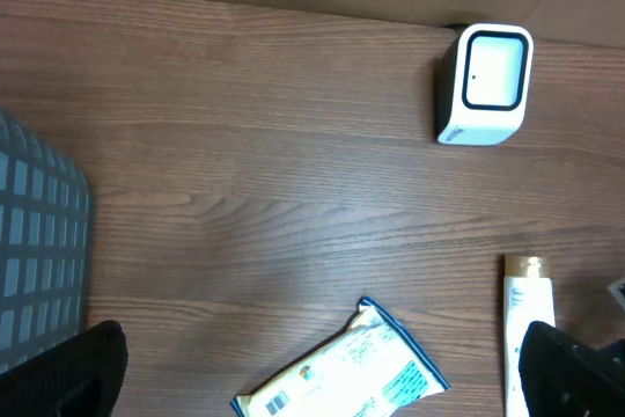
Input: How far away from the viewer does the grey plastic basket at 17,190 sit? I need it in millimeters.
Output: roughly 268 millimeters
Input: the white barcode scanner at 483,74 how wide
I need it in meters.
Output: roughly 0.102 meters
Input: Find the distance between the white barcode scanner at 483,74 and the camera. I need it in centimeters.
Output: roughly 41.8 centimeters
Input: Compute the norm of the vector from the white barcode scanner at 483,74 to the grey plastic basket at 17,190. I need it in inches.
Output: roughly 17.7 inches
